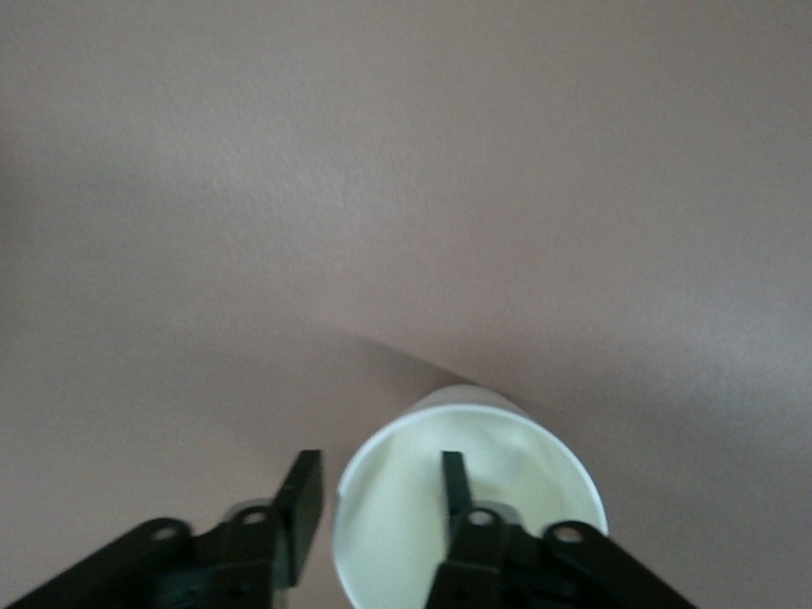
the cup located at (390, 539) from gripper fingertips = 1.5 centimetres
